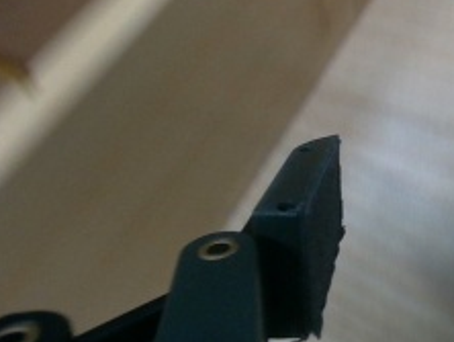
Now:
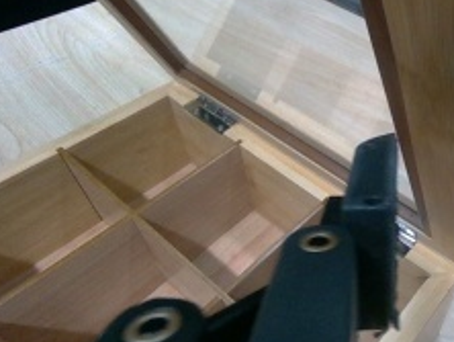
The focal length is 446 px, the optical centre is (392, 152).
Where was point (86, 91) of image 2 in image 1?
out of view
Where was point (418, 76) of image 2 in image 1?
moved
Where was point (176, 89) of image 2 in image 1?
out of view
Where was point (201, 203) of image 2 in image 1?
out of view
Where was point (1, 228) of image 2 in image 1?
out of view
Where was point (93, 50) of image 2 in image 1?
out of view
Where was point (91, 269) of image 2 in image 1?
out of view
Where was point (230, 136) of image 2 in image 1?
out of view
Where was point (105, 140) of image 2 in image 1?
out of view
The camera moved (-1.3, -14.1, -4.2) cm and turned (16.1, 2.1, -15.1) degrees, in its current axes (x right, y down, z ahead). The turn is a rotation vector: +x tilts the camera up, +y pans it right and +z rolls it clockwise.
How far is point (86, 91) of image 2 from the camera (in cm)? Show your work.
In image 1: out of view, so can't triangulate
Depth by eye ≈ 39.8 cm
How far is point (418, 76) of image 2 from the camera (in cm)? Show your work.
In image 1: it moved, so can't triangulate
Depth by eye ≈ 10.4 cm
